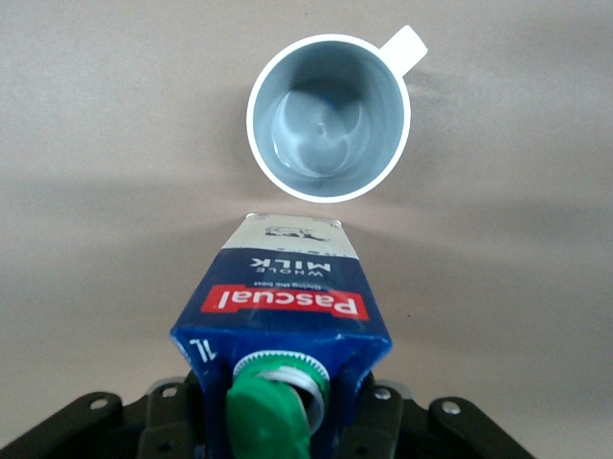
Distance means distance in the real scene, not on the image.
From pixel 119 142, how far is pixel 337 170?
0.167 m

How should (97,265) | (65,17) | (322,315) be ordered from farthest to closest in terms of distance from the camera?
(97,265), (65,17), (322,315)

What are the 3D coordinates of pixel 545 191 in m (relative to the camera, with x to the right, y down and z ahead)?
(0.183, -0.033, 0.285)

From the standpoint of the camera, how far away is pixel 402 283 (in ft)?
0.994

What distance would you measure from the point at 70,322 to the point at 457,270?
0.328 meters

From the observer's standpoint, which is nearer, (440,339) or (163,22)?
(163,22)

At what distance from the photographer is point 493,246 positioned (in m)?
0.295

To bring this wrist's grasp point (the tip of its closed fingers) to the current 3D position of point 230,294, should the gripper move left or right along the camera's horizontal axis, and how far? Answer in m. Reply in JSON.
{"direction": "left", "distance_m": 0.018}

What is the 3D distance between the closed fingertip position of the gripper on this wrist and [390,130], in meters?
0.141

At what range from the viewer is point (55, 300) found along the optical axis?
310 mm

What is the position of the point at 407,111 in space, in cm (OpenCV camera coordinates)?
(4.8, -6.0, 18.1)

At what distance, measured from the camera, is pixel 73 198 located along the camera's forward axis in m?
0.290

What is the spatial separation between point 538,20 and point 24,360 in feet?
1.615

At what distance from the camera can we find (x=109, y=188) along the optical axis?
288mm

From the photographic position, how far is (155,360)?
32.3 centimetres

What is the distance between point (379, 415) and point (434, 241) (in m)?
0.212

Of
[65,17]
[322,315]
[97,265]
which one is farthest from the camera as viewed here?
[97,265]

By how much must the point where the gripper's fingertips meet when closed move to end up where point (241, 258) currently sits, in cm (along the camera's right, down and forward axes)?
(-2.0, -5.1, 0.1)

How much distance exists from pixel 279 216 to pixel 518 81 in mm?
200

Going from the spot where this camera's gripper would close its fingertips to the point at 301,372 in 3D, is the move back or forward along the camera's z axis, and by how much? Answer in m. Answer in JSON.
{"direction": "back", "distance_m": 0.054}

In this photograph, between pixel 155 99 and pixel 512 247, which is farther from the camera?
pixel 512 247

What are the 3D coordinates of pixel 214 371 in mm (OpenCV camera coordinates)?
(-29, 43, 114)

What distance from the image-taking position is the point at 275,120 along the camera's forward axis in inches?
10.40

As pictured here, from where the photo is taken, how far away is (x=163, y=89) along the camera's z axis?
0.889 ft

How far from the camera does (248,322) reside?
11.5cm

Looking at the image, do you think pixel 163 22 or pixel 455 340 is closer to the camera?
pixel 163 22

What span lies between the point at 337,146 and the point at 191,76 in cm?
11.8
